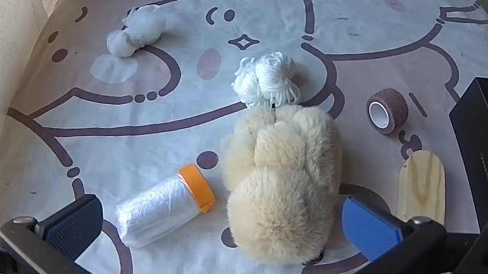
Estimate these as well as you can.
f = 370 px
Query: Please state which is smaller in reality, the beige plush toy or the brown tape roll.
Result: The brown tape roll.
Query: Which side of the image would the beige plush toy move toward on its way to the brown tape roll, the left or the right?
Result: Right.
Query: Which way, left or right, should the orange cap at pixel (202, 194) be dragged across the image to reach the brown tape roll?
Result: Right.
